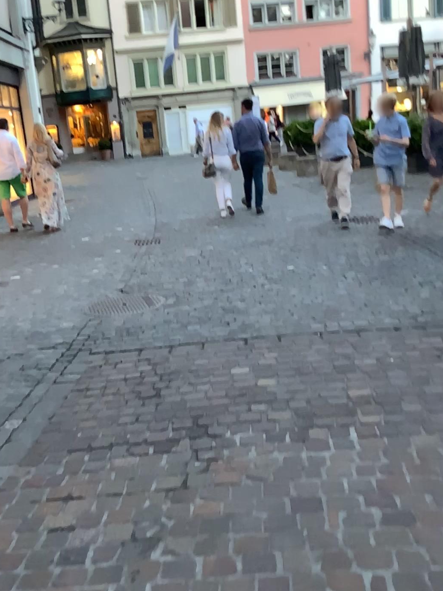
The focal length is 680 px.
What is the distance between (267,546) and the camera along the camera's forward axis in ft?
7.13

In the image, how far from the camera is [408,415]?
9.84 ft

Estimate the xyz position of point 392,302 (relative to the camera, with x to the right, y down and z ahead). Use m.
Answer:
(1.16, 0.05, 4.71)

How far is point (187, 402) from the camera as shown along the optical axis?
3.40 metres

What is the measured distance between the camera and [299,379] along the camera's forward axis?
3.53 m

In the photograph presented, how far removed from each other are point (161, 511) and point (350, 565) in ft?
2.32

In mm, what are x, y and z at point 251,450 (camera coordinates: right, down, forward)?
(120, 631, 2815)

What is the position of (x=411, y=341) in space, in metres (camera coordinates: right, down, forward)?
(1.08, 0.26, 3.95)

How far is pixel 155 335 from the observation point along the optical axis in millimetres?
4578

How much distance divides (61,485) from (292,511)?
3.11 ft

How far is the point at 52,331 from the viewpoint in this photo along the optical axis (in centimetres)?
488

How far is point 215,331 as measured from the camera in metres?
4.50

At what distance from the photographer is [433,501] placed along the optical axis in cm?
235

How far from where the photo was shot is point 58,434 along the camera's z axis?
3203 millimetres
